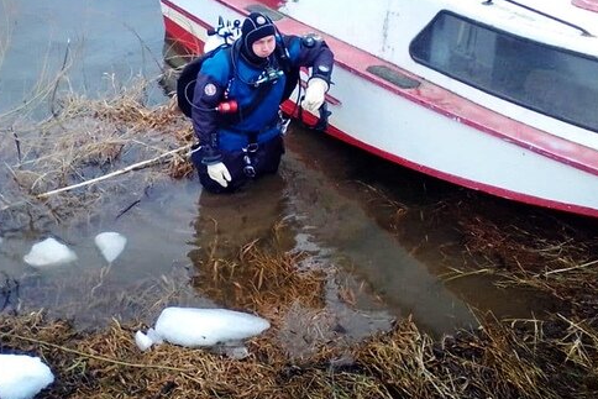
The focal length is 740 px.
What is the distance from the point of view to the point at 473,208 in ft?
17.6

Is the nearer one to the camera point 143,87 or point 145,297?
point 145,297

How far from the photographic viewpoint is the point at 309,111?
547 centimetres

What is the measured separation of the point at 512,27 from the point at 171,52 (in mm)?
4734

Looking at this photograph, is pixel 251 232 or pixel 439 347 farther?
pixel 251 232

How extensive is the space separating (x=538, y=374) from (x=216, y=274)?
2.06 meters

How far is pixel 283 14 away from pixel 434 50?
1647mm

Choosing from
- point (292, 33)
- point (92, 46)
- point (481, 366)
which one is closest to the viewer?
point (481, 366)

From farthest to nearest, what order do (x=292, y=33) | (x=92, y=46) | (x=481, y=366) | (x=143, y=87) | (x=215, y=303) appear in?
(x=92, y=46)
(x=143, y=87)
(x=292, y=33)
(x=215, y=303)
(x=481, y=366)

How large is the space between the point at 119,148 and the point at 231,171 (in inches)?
54.5

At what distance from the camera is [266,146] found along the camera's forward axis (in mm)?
5466

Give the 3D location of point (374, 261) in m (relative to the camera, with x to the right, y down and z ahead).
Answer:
(0.51, 0.42, 5.10)

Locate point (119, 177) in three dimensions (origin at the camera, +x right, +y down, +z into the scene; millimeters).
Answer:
(-1464, -180, 5934)

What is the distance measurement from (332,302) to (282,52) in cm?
173

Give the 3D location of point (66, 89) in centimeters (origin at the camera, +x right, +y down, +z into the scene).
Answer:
(-246, -116, 761)

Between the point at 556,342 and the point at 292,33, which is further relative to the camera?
the point at 292,33

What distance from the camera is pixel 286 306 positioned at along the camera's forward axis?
181 inches

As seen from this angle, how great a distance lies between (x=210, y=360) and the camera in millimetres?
4010

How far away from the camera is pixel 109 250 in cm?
513

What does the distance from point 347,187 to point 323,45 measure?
120cm

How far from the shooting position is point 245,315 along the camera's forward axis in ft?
14.6

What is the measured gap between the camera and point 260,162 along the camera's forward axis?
5519 millimetres

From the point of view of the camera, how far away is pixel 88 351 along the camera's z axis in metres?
4.04
